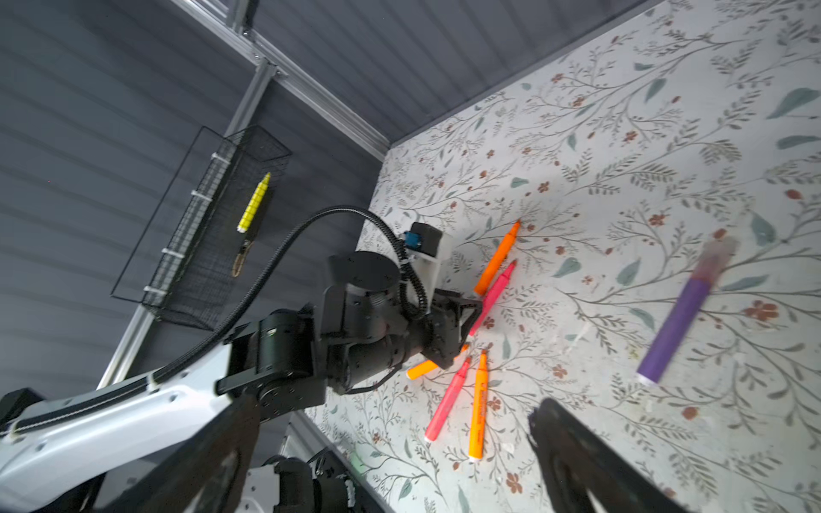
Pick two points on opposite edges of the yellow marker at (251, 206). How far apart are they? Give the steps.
Physical size: about 12.2 cm
Endpoints: (240, 232), (268, 172)
Size in the image = sqrt((268 - 240)^2 + (232 - 172)^2) = 66 px
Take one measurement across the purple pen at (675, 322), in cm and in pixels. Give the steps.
Physical size: about 14.3 cm
Endpoints: (641, 382), (726, 237)
Size in the image = sqrt((726 - 641)^2 + (382 - 237)^2) = 168 px
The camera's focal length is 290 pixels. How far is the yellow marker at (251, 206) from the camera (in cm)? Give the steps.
Distance from the camera = focal length * physical size / size in the image = 290 * 12.2 / 66 = 53.6 cm
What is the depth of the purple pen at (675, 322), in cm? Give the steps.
Distance from the camera = focal length * physical size / size in the image = 290 * 14.3 / 168 = 24.7 cm
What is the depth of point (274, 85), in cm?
73.7
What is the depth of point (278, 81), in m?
0.74
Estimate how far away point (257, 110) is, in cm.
70.9
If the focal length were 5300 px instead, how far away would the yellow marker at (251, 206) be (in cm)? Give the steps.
Distance from the camera = focal length * physical size / size in the image = 5300 * 12.2 / 66 = 979.7 cm
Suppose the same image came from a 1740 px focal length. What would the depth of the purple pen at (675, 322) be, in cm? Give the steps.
Distance from the camera = focal length * physical size / size in the image = 1740 * 14.3 / 168 = 148.1 cm
